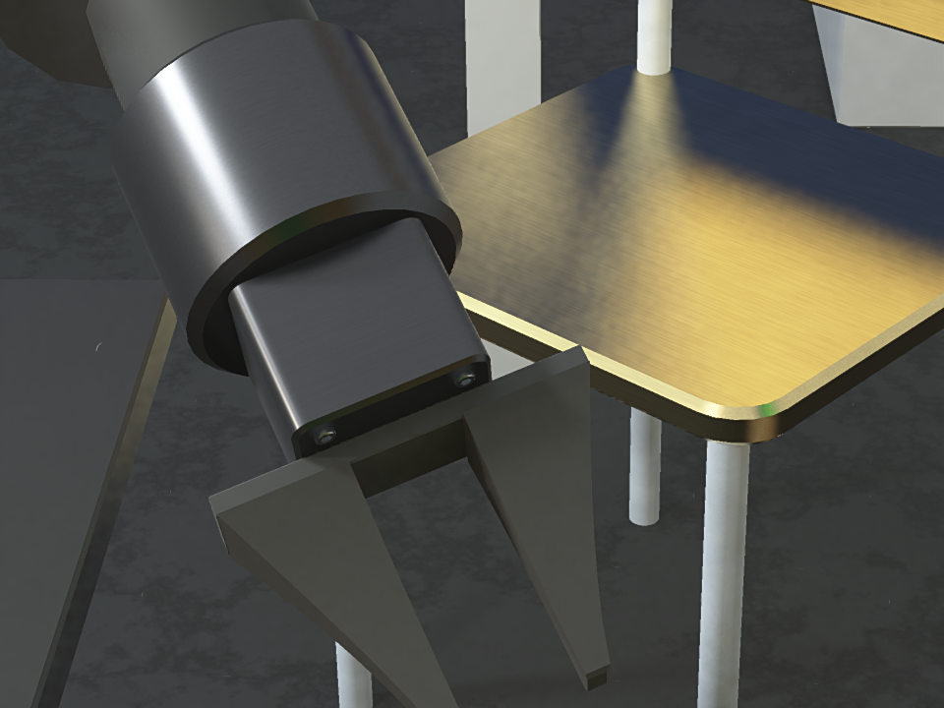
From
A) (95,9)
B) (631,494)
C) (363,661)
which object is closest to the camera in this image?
(363,661)

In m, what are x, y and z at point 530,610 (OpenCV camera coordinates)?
(0.052, 0.229, 2.120)

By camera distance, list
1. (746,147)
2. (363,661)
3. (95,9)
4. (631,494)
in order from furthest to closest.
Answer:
(631,494)
(746,147)
(95,9)
(363,661)

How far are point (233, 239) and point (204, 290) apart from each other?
0.015m

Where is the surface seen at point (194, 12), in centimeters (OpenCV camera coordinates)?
(-6.7, -8.3, 57.4)

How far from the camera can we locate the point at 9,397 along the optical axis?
1.112 m

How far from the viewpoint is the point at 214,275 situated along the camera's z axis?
1.774 feet

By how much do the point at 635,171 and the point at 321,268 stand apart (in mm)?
1314

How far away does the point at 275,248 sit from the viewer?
53.7cm

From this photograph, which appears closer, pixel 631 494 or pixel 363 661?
pixel 363 661

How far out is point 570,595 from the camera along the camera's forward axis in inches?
20.50

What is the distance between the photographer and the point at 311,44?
0.562 meters

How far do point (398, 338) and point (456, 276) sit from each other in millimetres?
1166

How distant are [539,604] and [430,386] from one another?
5.290 feet

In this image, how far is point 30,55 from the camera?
613 mm

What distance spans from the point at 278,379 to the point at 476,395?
45 mm

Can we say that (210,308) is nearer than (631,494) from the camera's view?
Yes

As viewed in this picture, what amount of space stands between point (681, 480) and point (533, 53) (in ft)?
1.429

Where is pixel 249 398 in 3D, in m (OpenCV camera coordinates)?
(-0.230, 0.046, 2.443)

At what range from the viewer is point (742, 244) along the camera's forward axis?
1732 millimetres

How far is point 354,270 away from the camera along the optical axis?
21.30 inches

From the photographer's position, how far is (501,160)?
1861mm

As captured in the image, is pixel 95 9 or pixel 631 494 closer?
pixel 95 9
